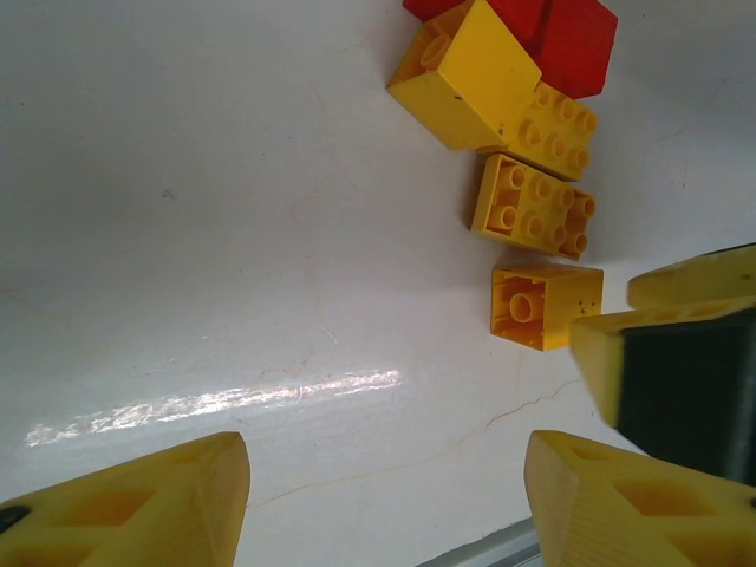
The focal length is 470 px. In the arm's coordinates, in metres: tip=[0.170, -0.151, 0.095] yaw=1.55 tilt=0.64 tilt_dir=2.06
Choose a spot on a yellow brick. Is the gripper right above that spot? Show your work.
Yellow brick: at (466, 77)
Going straight down, the gripper lands at: (258, 356)
Offset right in the image ~ 0.063 m
Offset up in the image ~ 0.091 m
Image right, in the arm's axes = (cos(yaw), sin(yaw)) = (cos(1.55), sin(1.55)) = (0.021, 1.000)
Image up, in the arm's axes = (-sin(yaw), cos(yaw)) = (-1.000, 0.021)
Move = offset right * image right + offset up * image up = 0.063 * (0.021, 1.000) + 0.091 * (-1.000, 0.021) = (-0.090, 0.065) m
Target = tip + move = (0.170, -0.151) + (-0.090, 0.065) = (0.080, -0.086) m
Length of the move = sqrt((-0.090)**2 + 0.065**2) = 0.111 m
Lined up (within 0.02 m)? 0.111 >= 0.02, so no
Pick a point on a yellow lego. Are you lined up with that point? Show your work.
Yellow lego: at (528, 209)
Going straight down, the gripper lands at: (258, 356)
Offset right in the image ~ 0.109 m
Offset up in the image ~ 0.048 m
Image right, in the arm's axes = (cos(yaw), sin(yaw)) = (cos(1.55), sin(1.55)) = (0.021, 1.000)
Image up, in the arm's axes = (-sin(yaw), cos(yaw)) = (-1.000, 0.021)
Move = offset right * image right + offset up * image up = 0.109 * (0.021, 1.000) + 0.048 * (-1.000, 0.021) = (-0.046, 0.110) m
Target = tip + move = (0.170, -0.151) + (-0.046, 0.110) = (0.124, -0.041) m
Length of the move = sqrt((-0.046)**2 + 0.110**2) = 0.119 m
Lined up (within 0.02 m)? 0.119 >= 0.02, so no
